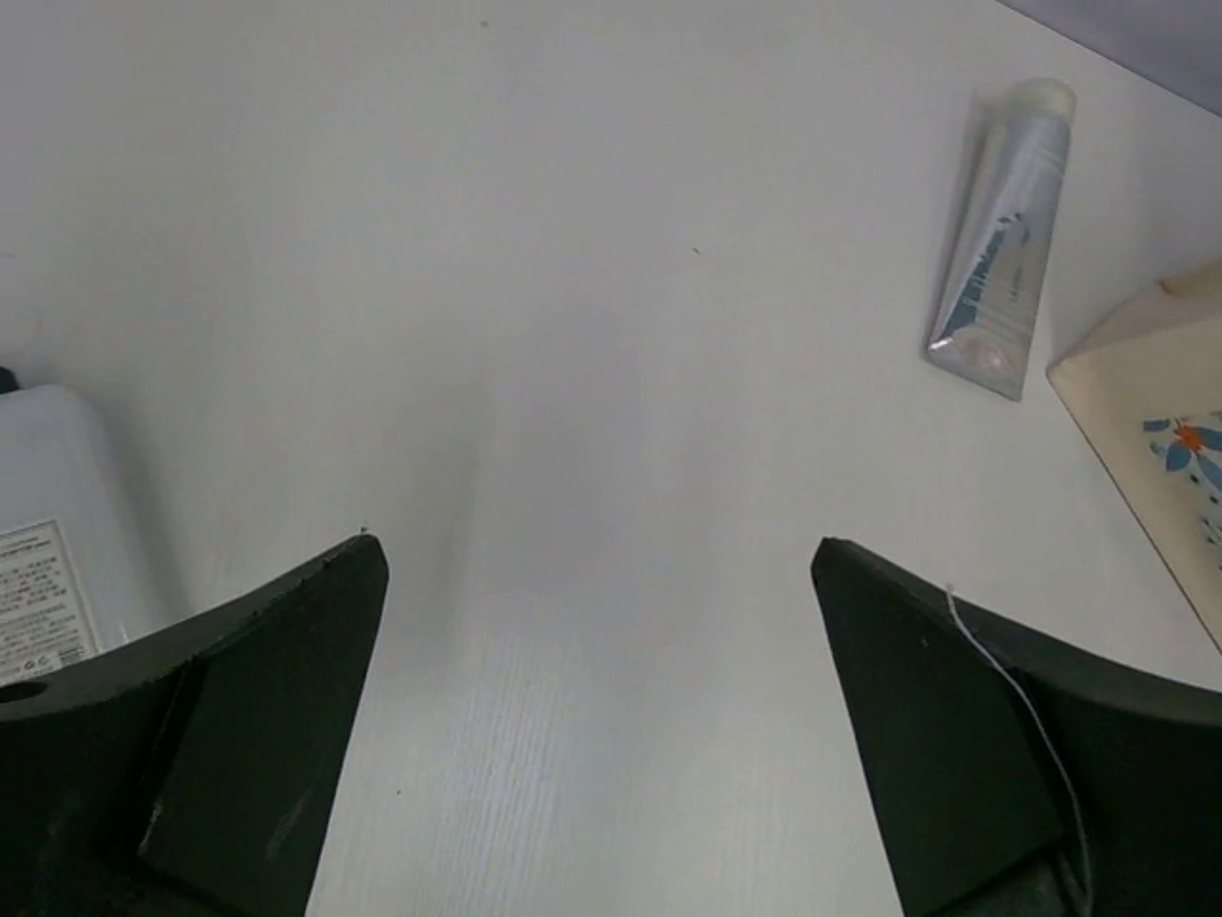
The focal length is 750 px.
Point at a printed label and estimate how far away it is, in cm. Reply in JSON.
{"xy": [58, 554], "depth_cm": 24.6}
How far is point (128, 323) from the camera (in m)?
0.306
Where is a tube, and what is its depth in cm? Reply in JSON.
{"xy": [1003, 249], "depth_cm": 44.7}
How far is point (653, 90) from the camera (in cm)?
41.6
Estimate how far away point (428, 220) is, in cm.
35.8
